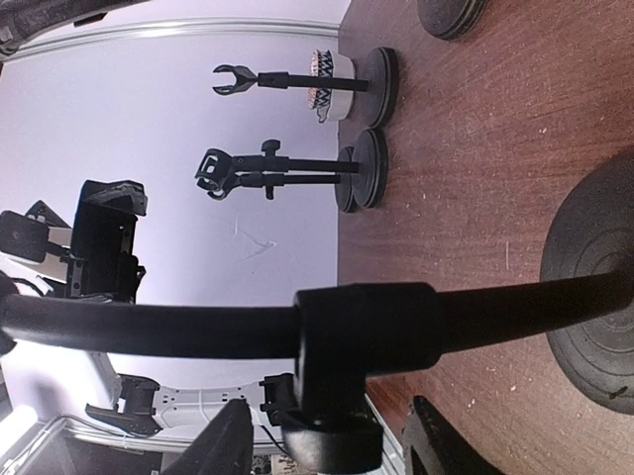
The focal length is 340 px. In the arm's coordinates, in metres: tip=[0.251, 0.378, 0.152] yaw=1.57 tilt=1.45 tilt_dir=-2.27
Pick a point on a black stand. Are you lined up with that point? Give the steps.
Black stand: pixel (358, 175)
Going straight down, the gripper lands at: (591, 363)
Error right in the picture ≈ -0.312 m
Error up in the picture ≈ 0.237 m
Picture right, in the arm's axes = (cos(yaw), sin(yaw)) = (cos(1.57), sin(1.57)) = (0.001, 1.000)
Picture up, in the arm's axes = (-sin(yaw), cos(yaw)) = (-1.000, 0.001)
Move = error right * picture right + error up * picture up = -0.312 * (0.001, 1.000) + 0.237 * (-1.000, 0.001) = (-0.237, -0.312) m
Goal = tip + move = (0.251, 0.378) + (-0.237, -0.312) = (0.014, 0.066) m
Distance to move = sqrt((-0.237)^2 + (-0.312)^2) = 0.392 m
Lined up (within 0.02 m)? 0.392 >= 0.02, so no
